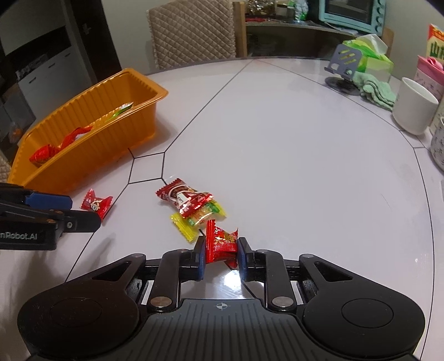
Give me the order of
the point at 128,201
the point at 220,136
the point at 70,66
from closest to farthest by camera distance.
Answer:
1. the point at 128,201
2. the point at 220,136
3. the point at 70,66

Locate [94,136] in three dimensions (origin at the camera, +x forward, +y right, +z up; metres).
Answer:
(0.211, -0.153, 0.068)

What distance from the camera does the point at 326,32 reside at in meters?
0.815

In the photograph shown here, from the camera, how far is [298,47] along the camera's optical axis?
1048 millimetres

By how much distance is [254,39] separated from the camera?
1018mm

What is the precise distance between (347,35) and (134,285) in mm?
1249

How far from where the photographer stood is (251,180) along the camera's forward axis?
0.223 m

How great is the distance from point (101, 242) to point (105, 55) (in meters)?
3.116

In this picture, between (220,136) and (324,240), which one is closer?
(324,240)

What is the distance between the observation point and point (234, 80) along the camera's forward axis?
14.99 inches

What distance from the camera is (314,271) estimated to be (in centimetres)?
7.2

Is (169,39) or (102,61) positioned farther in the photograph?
(102,61)

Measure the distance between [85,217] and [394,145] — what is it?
41.4cm

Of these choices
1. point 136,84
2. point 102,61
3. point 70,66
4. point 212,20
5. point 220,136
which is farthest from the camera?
point 102,61

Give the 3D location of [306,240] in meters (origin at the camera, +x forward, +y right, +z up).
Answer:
(0.177, 0.077, -0.044)

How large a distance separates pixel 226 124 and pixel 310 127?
0.123 meters

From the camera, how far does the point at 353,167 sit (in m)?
0.220

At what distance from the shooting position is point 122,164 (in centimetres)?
26.2

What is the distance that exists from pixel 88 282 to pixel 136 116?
0.744ft

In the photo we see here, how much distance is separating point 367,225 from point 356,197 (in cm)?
3.6

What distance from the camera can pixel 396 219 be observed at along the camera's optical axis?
0.565ft

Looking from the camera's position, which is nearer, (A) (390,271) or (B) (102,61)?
(A) (390,271)

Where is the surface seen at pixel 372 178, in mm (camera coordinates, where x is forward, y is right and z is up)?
(208, 187, 17)
